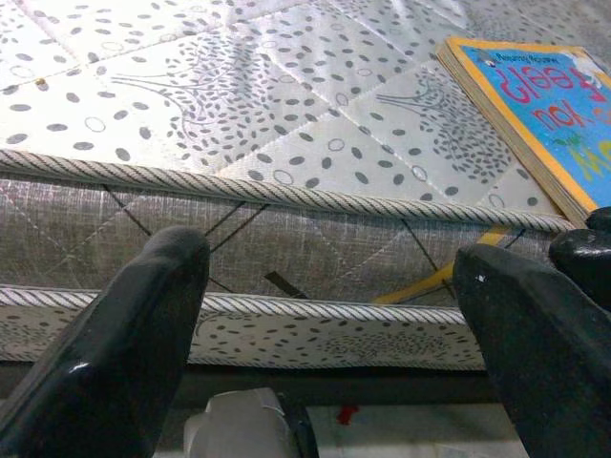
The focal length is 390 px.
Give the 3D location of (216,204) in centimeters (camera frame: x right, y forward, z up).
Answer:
(-4.7, 19.2, 1.2)

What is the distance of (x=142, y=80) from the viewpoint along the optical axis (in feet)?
0.728

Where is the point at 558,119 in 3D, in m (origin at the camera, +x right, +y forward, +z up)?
(0.184, 0.284, 0.081)

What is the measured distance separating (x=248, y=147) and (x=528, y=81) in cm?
24.1

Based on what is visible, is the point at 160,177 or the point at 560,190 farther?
the point at 560,190

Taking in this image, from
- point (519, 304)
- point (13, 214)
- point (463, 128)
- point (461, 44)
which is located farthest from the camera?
point (461, 44)

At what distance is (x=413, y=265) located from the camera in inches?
8.66

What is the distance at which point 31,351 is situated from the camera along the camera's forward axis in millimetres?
281

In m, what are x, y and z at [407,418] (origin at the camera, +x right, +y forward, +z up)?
(0.141, 0.557, -0.275)

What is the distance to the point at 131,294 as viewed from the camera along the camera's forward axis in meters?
0.066

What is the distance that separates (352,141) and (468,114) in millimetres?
101

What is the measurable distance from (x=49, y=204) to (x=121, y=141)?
0.045 meters

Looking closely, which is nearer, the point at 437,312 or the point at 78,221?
the point at 78,221

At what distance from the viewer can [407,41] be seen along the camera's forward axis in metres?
0.315

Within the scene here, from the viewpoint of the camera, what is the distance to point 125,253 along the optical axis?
19.2 cm

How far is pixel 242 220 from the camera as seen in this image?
19.5 cm

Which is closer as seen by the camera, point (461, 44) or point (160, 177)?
point (160, 177)

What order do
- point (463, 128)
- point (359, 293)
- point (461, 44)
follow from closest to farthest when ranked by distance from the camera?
point (359, 293) → point (463, 128) → point (461, 44)

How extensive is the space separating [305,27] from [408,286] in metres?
0.207

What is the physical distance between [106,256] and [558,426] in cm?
19.3

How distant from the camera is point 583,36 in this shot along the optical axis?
1.373ft

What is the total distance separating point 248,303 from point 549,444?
17.6 centimetres

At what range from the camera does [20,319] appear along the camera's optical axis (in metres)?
0.225
